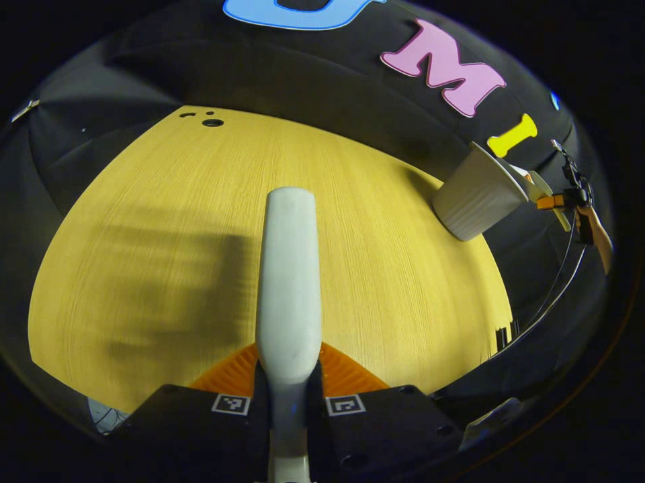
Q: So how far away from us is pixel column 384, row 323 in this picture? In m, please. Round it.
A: 0.27 meters
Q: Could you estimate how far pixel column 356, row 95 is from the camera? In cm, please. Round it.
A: 44 centimeters
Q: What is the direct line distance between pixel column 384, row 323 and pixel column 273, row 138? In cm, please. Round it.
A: 48 centimeters
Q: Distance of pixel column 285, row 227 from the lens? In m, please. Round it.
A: 0.13 meters
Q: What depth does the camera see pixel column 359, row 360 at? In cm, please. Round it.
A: 22 centimeters
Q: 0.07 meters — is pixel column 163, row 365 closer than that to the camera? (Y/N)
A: N
